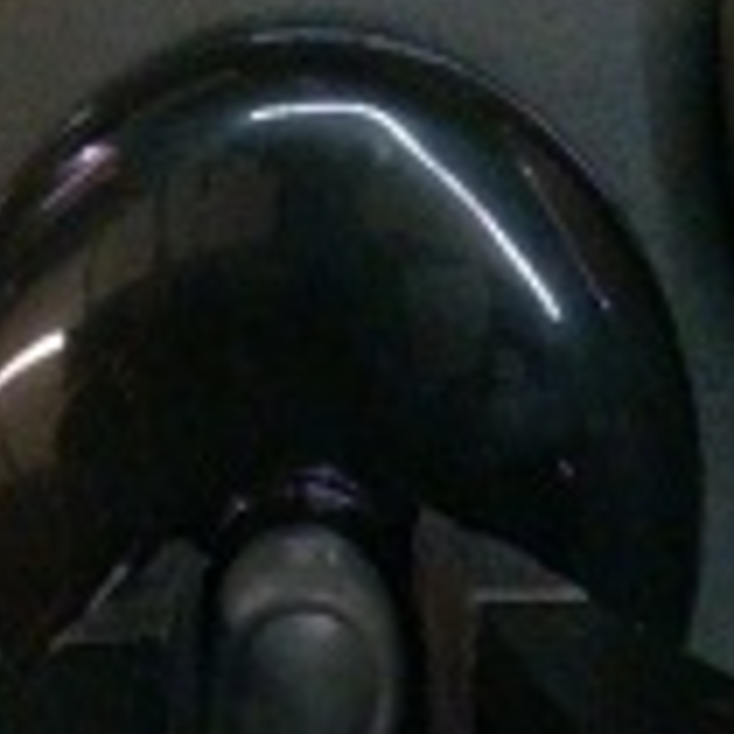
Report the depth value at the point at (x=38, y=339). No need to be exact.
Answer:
about 5 inches
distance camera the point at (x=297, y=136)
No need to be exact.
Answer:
about 5 inches
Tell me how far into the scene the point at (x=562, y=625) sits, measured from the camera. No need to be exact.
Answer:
about 4 inches
